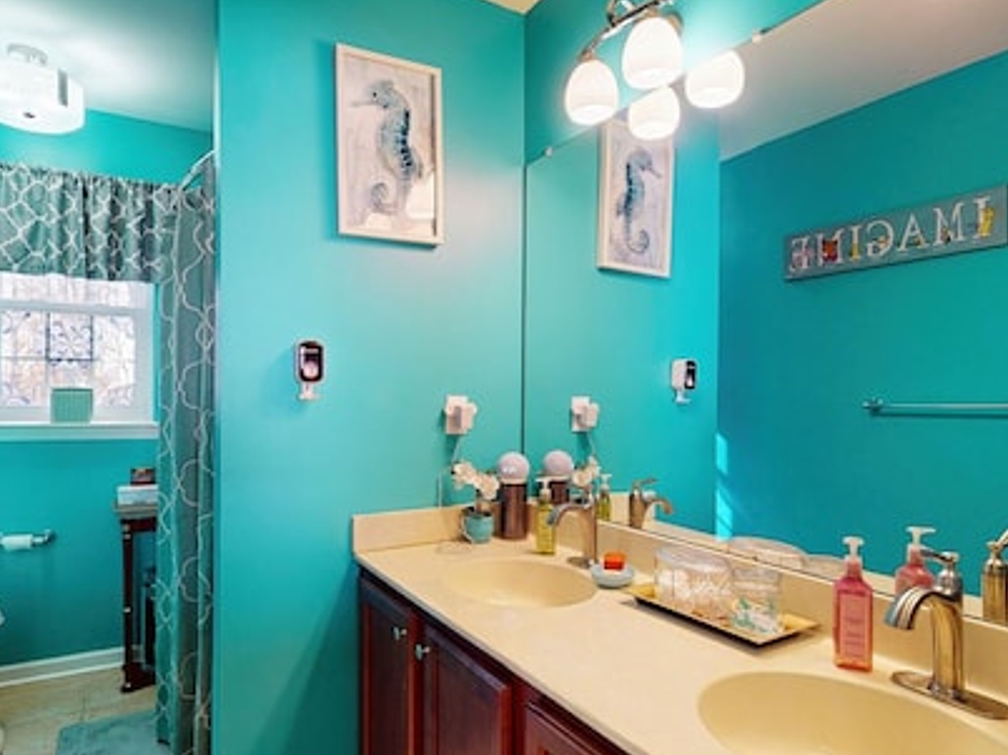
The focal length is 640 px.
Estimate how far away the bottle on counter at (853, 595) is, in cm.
108.2
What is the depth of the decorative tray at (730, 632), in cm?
124.6
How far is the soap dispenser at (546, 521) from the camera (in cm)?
188.9
